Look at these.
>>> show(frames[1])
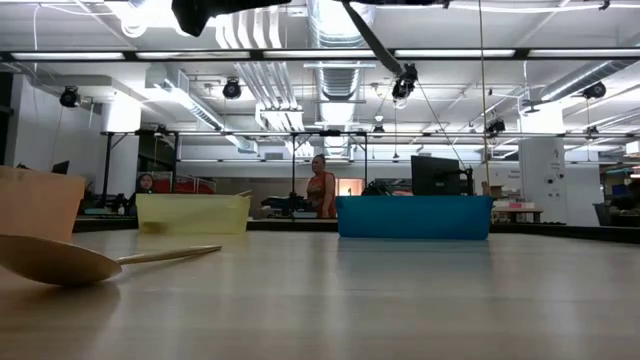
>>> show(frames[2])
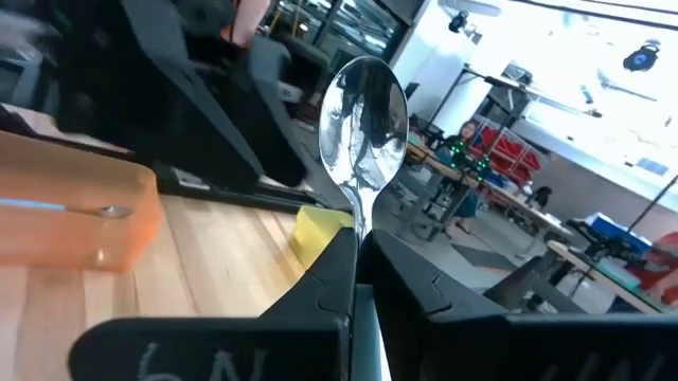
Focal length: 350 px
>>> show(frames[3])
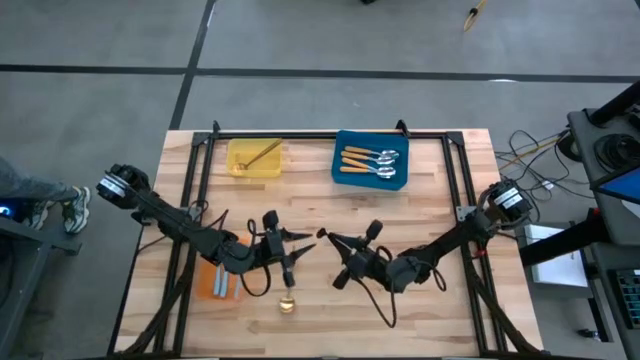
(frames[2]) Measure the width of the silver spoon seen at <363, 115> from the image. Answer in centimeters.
Approximately 2.8 cm
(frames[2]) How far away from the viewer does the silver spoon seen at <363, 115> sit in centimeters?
Approximately 11.1 cm
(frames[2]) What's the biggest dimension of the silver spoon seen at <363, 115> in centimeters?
Approximately 5.8 cm
